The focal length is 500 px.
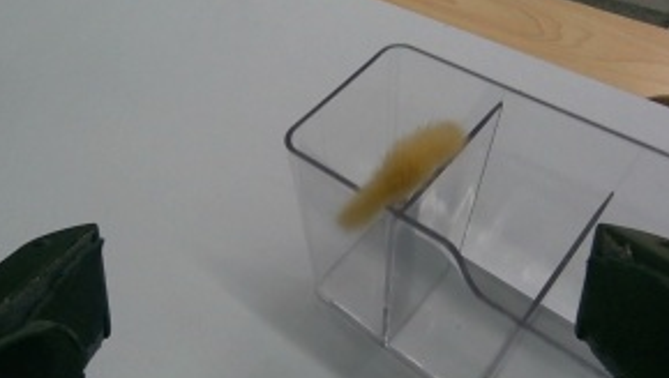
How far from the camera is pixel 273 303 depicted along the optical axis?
0.23 m

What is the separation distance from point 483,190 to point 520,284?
5.4 cm

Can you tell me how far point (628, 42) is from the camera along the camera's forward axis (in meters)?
0.36

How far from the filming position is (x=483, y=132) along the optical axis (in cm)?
16.4

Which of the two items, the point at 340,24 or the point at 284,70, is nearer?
the point at 284,70

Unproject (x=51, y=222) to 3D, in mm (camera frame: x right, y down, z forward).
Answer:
(-159, 19, 269)

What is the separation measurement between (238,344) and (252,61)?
0.20 m

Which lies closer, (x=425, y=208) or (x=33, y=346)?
(x=33, y=346)

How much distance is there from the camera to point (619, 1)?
1531mm

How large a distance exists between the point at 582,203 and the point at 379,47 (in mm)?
205

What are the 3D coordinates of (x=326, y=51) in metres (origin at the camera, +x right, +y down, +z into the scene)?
(-0.006, -0.092, 0.346)

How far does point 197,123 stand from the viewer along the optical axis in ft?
1.02

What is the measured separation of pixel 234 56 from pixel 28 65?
15.7 centimetres

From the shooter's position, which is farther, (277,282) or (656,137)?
(656,137)

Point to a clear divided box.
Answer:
(499, 291)

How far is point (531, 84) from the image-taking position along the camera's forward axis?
31.3 cm

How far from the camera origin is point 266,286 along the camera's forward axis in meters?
0.24

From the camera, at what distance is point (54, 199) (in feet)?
0.92
